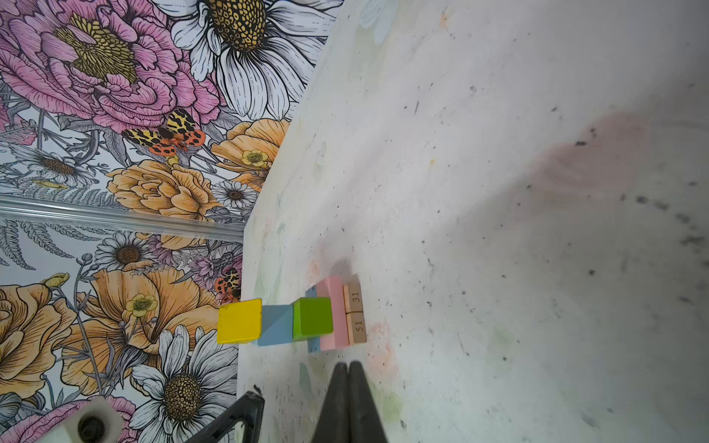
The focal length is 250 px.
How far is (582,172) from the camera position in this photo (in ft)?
0.355

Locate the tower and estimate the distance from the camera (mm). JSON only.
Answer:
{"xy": [307, 318], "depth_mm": 207}

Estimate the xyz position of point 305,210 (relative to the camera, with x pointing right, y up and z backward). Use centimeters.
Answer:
(-6.5, 3.5, -38.4)

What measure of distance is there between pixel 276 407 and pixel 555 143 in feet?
1.526

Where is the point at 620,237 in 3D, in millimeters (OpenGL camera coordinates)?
(106, -1, -96)

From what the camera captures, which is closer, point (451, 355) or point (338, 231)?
point (451, 355)

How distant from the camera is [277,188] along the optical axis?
53.6 cm

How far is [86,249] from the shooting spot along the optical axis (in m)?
0.665

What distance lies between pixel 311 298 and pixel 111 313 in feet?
2.391

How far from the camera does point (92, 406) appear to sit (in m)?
0.169

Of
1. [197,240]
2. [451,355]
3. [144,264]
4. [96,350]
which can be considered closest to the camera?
[451,355]

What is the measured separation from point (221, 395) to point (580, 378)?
2.696ft

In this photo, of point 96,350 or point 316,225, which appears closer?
point 316,225

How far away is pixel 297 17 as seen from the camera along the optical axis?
0.370 meters

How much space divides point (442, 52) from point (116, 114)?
584 millimetres

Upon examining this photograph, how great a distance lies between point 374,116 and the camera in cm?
25.1

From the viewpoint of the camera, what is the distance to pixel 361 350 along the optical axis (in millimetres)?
226

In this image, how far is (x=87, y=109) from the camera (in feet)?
1.479
